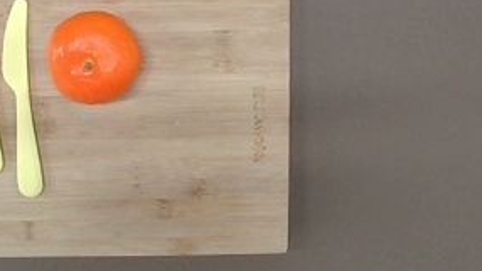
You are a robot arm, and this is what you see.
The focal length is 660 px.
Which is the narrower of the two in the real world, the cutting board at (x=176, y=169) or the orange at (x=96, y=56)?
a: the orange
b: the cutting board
a
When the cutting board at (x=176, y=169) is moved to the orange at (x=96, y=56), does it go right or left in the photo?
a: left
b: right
a
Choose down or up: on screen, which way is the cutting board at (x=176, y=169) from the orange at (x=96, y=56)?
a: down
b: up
a
